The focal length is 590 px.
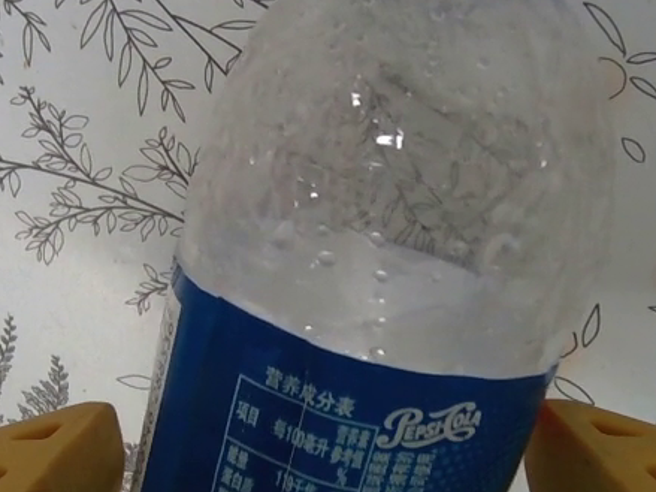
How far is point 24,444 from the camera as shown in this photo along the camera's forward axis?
77 millimetres

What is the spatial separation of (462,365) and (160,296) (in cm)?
7.7

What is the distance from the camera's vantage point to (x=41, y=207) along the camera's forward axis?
118 mm

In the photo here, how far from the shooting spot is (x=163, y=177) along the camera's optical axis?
0.378 ft

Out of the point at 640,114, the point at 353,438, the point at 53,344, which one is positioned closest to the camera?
the point at 353,438

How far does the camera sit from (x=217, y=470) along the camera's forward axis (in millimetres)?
71

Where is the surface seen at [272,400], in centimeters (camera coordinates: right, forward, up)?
(-0.6, 6.7, -1.7)

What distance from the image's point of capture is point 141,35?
0.351 ft

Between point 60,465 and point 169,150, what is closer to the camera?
point 60,465

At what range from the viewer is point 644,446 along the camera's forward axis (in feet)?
0.251

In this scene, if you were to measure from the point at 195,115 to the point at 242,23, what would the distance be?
0.020 metres

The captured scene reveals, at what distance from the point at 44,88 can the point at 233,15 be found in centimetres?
4.0

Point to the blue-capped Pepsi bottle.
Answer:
[395,234]

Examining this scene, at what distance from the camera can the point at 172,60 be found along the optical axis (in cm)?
10.8

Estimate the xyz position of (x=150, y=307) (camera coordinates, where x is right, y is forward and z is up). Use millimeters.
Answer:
(-37, 124, -13)

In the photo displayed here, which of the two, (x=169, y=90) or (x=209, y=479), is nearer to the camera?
(x=209, y=479)

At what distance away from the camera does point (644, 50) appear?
0.104 m
